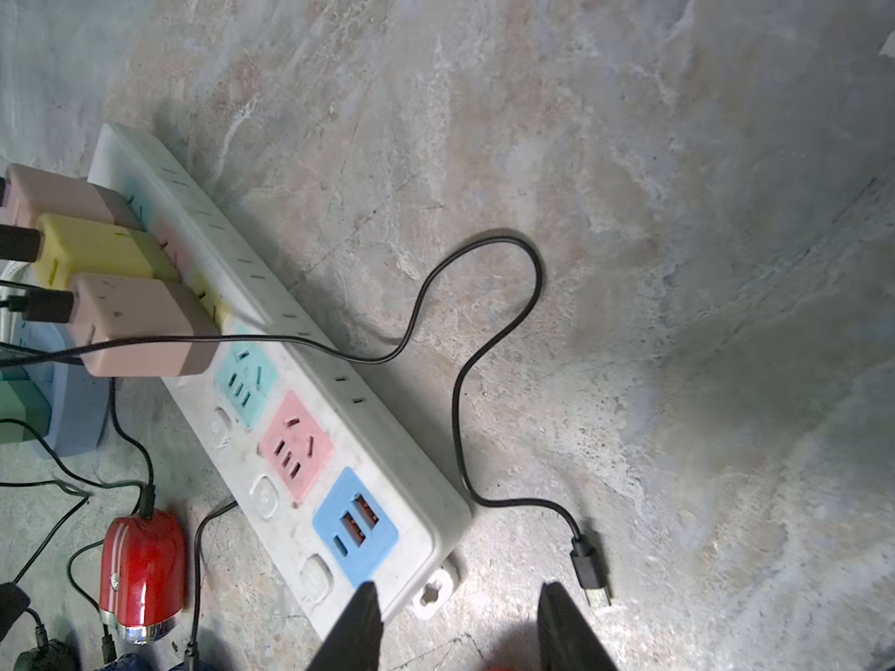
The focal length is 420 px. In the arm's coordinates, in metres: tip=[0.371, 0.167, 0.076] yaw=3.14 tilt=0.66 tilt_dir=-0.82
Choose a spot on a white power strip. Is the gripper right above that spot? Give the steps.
White power strip: pixel (355, 514)
Where the gripper would land: (543, 511)
Gap right in the image ≈ -0.066 m
Gap up in the image ≈ -0.003 m
Image right, in the arm's axes = (cos(yaw), sin(yaw)) = (cos(3.14), sin(3.14)) = (-1.000, 0.002)
Image up, in the arm's axes = (-sin(yaw), cos(yaw)) = (-0.002, -1.000)
Move = gap right × image right + gap up × image up = -0.066 × (-1.000, 0.002) + (-0.003) × (-0.002, -1.000) = (0.066, 0.003) m
Target = tip + move = (0.371, 0.167) + (0.066, 0.003) = (0.437, 0.170) m
Distance to move = √(0.066² + 0.003²) = 0.066 m
Lined up (within 0.02 m)? 0.066 ≥ 0.02, so no
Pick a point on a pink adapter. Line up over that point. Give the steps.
Pink adapter: pixel (123, 306)
Where the gripper would land: (543, 511)
Gap right in the image ≈ -0.160 m
Gap up in the image ≈ 0.074 m
Image right, in the arm's axes = (cos(yaw), sin(yaw)) = (cos(3.14), sin(3.14)) = (-1.000, 0.002)
Image up, in the arm's axes = (-sin(yaw), cos(yaw)) = (-0.002, -1.000)
Move = gap right × image right + gap up × image up = -0.160 × (-1.000, 0.002) + 0.074 × (-0.002, -1.000) = (0.160, -0.074) m
Target = tip + move = (0.371, 0.167) + (0.160, -0.074) = (0.531, 0.093) m
Distance to move = √(0.160² + (-0.074)²) = 0.176 m
Lined up before moving (within 0.02 m)? 0.176 ≥ 0.02, so no
